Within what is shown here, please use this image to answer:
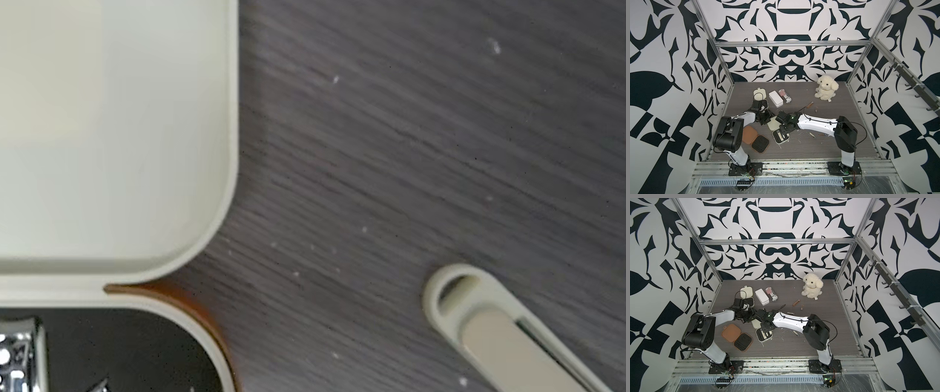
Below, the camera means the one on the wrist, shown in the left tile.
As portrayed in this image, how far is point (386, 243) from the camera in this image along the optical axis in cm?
14.3

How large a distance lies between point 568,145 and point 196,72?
0.097 metres

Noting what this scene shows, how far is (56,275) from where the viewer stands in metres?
0.123

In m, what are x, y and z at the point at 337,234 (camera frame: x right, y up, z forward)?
(0.005, -0.010, 0.140)

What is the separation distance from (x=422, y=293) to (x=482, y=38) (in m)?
0.062

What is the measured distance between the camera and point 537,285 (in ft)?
0.501

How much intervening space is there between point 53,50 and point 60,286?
5.7cm

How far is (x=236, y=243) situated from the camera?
0.134 metres

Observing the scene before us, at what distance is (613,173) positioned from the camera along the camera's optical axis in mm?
155

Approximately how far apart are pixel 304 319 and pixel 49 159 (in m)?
0.081

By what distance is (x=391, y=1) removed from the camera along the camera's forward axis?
13.9 centimetres

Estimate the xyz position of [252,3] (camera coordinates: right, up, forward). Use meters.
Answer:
(-0.017, 0.045, 0.131)

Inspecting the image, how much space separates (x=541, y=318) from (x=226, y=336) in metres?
0.085

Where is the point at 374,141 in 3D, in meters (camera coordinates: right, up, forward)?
(0.014, 0.013, 0.141)

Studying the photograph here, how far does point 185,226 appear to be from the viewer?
0.130 meters

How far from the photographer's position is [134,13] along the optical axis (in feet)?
0.405

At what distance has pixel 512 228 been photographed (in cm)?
15.0

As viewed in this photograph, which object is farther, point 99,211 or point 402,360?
point 402,360

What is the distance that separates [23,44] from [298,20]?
0.231 ft
